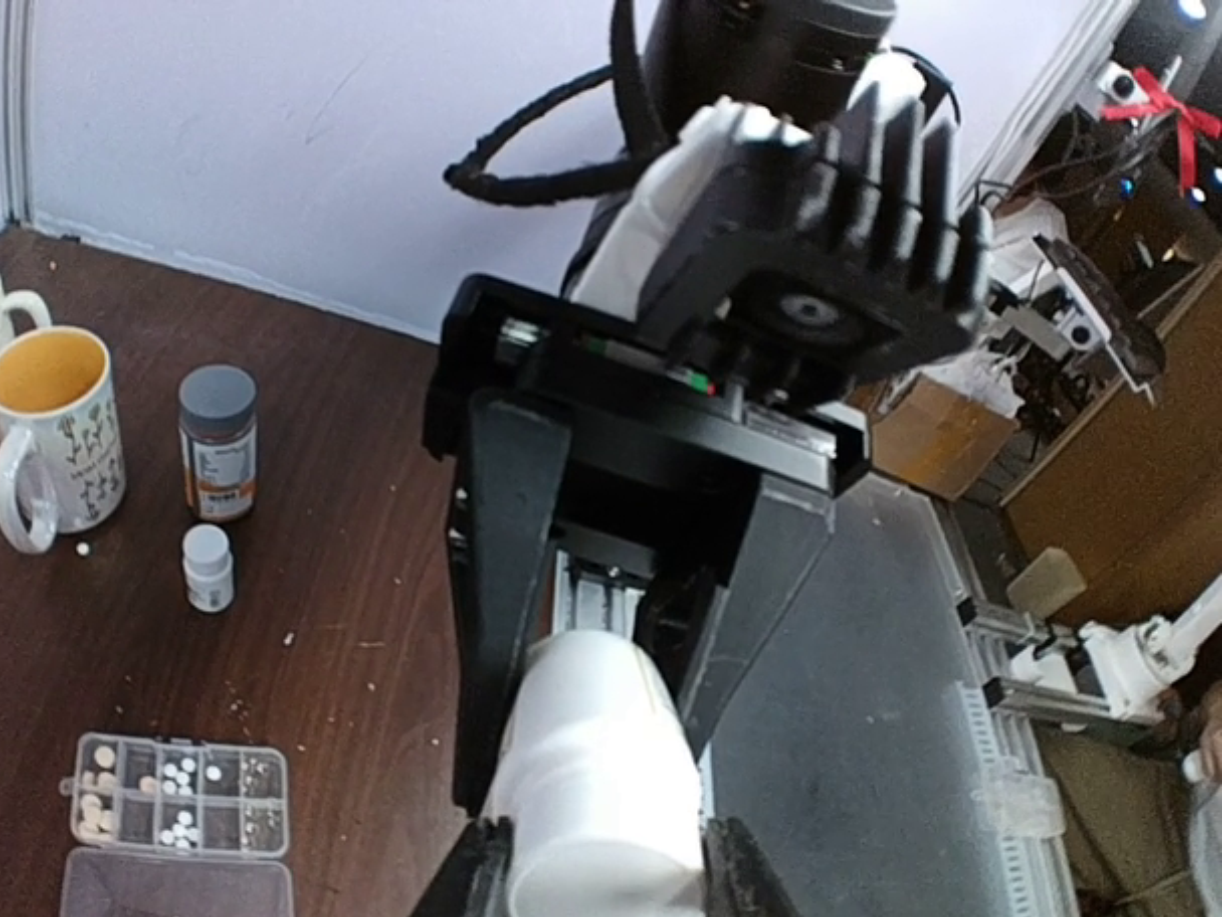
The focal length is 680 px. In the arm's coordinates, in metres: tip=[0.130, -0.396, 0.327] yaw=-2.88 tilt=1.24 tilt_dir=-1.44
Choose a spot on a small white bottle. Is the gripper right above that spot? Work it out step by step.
Small white bottle: at (206, 547)
Spot straight below the gripper: (604, 853)
Offset right in the image ~ -0.164 m
Offset up in the image ~ 0.211 m
Image right, in the arm's axes = (cos(yaw), sin(yaw)) = (cos(-2.88), sin(-2.88)) = (-0.966, -0.259)
Image up, in the arm's axes = (-sin(yaw), cos(yaw)) = (0.259, -0.966)
Move = offset right * image right + offset up * image up = -0.164 * (-0.966, -0.259) + 0.211 * (0.259, -0.966) = (0.213, -0.161) m
Goal = tip + move = (0.130, -0.396) + (0.213, -0.161) = (0.343, -0.557) m
Distance to move = sqrt(0.213**2 + (-0.161)**2) = 0.267 m
Lined up (within 0.02 m)? 0.267 >= 0.02, so no
